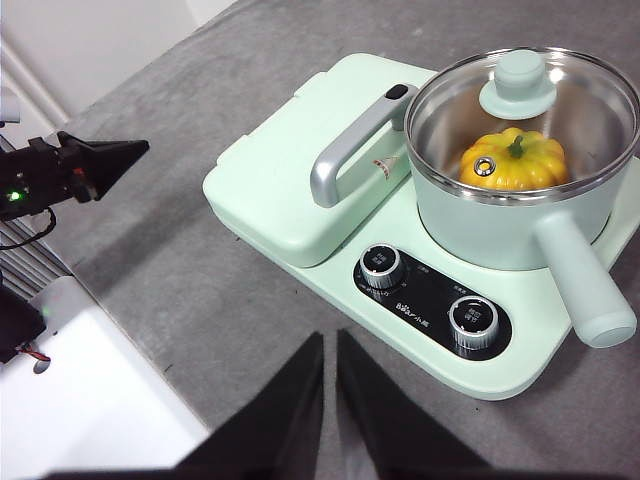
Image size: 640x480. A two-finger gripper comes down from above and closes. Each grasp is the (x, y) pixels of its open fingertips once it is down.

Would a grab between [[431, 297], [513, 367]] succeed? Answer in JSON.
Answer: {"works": true}

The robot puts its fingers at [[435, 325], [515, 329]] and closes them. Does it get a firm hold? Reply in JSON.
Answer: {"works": true}

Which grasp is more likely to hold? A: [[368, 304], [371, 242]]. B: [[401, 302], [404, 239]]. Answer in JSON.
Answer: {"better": "A", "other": "slips"}

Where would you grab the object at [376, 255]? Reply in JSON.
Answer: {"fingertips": [[377, 241], [385, 303]]}

